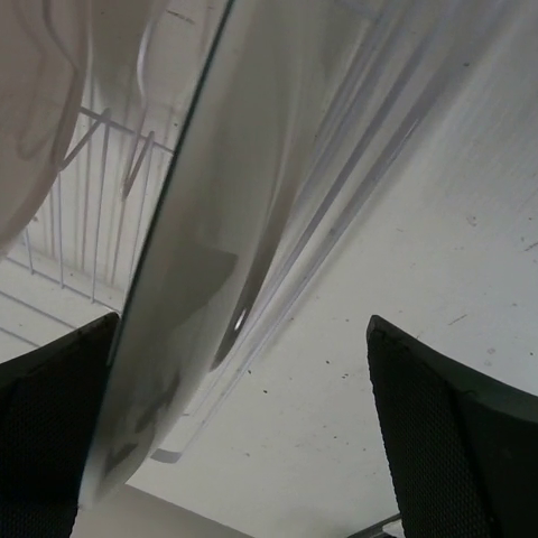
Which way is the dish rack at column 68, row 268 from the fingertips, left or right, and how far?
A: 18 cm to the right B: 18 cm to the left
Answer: B
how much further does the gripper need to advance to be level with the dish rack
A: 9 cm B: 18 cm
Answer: B
